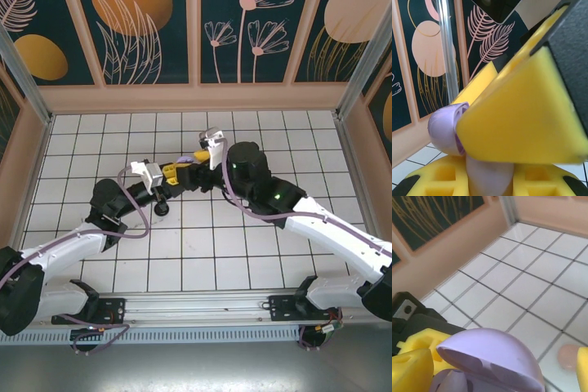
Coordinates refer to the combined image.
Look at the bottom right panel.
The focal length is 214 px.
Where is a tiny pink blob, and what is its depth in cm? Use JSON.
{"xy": [568, 356], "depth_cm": 38.8}
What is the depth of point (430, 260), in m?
0.702
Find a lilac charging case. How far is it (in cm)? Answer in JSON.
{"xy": [490, 357], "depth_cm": 8.1}
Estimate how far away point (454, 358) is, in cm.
9.6
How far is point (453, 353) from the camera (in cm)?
9.3
